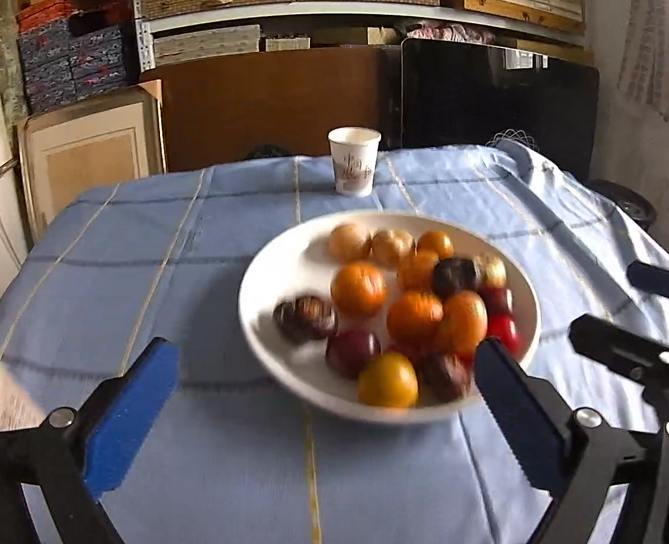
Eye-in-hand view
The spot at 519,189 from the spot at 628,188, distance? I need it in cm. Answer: Looks like 126.4 centimetres.
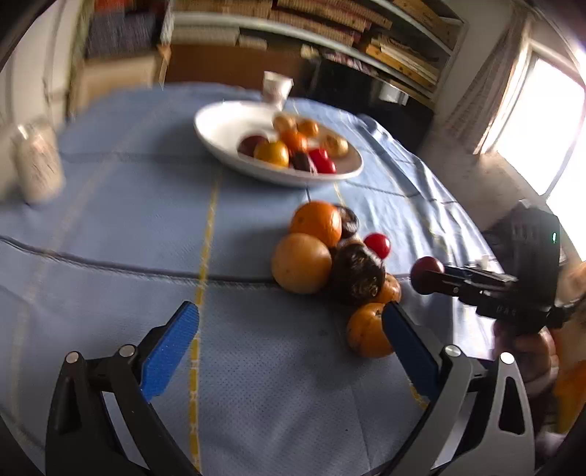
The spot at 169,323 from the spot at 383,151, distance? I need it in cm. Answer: Looks like 54.4 centimetres.
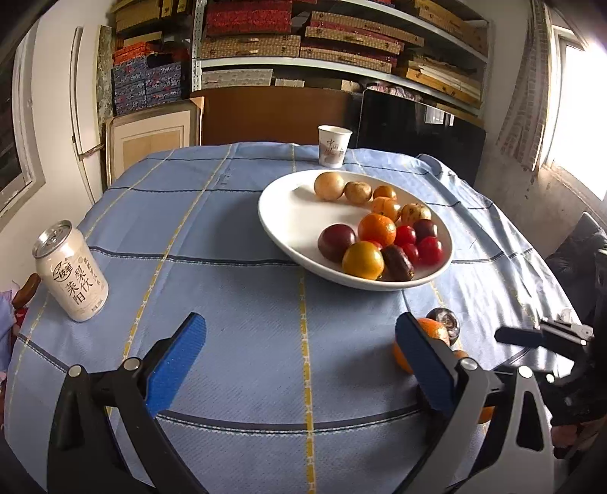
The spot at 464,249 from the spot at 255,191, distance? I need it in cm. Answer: Looks like 35.6 centimetres.
